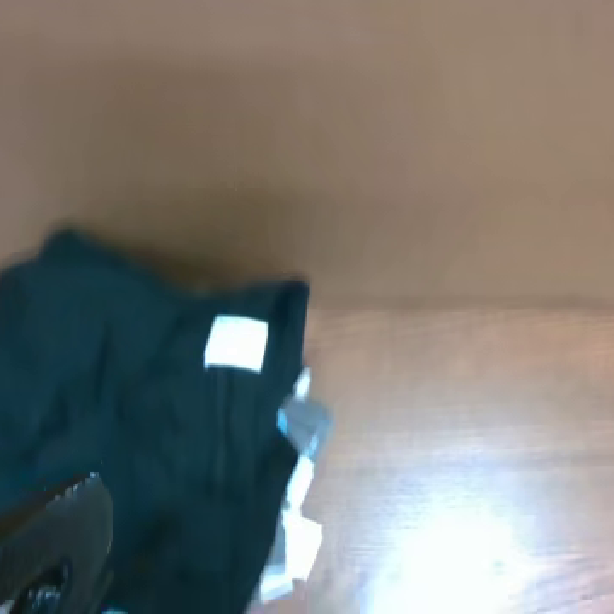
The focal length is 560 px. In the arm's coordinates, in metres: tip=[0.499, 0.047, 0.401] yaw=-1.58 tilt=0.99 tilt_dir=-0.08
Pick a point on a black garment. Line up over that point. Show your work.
Black garment: pixel (84, 393)
Spot straight below the gripper: (317, 601)
Gap right in the image: about -0.154 m
Gap up in the image: about 0.105 m
Image right, in the arm's axes = (cos(yaw), sin(yaw)) = (cos(-1.58), sin(-1.58)) = (-0.009, -1.000)
Image up, in the arm's axes = (-sin(yaw), cos(yaw)) = (1.000, -0.009)
Move = gap right * image right + gap up * image up = -0.154 * (-0.009, -1.000) + 0.105 * (1.000, -0.009) = (0.106, 0.153) m
Target = tip + move = (0.499, 0.047) + (0.106, 0.153) = (0.605, 0.200) m
Length of the move = sqrt(0.106^2 + 0.153^2) = 0.186 m
Already lined up (within 0.02 m)? 0.186 >= 0.02, so no
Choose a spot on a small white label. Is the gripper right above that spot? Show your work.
Small white label: pixel (239, 333)
Spot straight below the gripper: (317, 601)
Gap right in the image: about -0.061 m
Gap up in the image: about 0.140 m
Image right, in the arm's axes = (cos(yaw), sin(yaw)) = (cos(-1.58), sin(-1.58)) = (-0.009, -1.000)
Image up, in the arm's axes = (-sin(yaw), cos(yaw)) = (1.000, -0.009)
Move = gap right * image right + gap up * image up = -0.061 * (-0.009, -1.000) + 0.140 * (1.000, -0.009) = (0.141, 0.060) m
Target = tip + move = (0.499, 0.047) + (0.141, 0.060) = (0.640, 0.107) m
Length of the move = sqrt(0.141^2 + 0.060^2) = 0.153 m
Lined up (within 0.02 m)? 0.153 >= 0.02, so no
